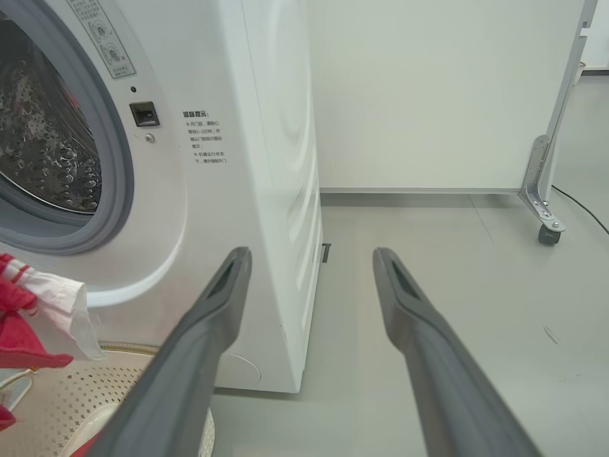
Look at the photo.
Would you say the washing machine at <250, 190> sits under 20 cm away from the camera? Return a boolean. False
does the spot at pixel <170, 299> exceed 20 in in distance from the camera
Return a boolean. False
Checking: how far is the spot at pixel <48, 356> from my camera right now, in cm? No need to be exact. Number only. 24
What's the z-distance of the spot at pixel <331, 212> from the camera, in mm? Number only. 995
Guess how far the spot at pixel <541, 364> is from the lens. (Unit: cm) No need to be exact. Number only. 51
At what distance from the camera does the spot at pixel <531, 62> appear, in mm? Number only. 701
